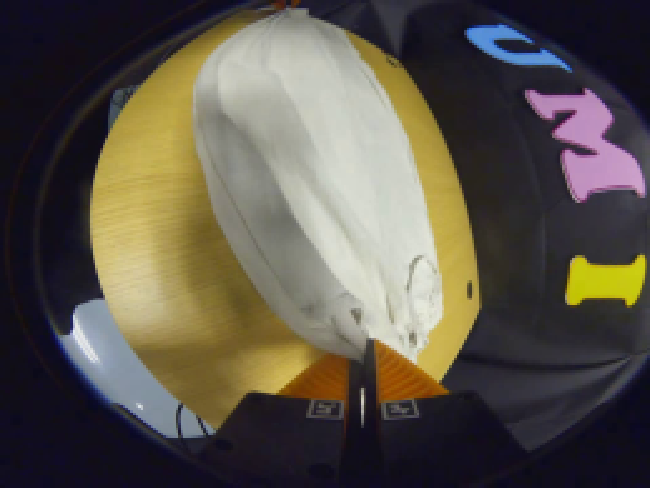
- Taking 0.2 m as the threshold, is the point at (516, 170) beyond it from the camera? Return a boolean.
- true
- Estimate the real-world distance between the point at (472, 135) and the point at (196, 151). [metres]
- 0.62 m
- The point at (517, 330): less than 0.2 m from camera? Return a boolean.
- false
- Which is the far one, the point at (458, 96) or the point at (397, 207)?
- the point at (458, 96)
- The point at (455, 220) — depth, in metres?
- 0.43 m
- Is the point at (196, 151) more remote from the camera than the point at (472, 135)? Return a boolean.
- false
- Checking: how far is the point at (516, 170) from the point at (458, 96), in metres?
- 0.29 m
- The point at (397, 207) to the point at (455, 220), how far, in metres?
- 0.27 m
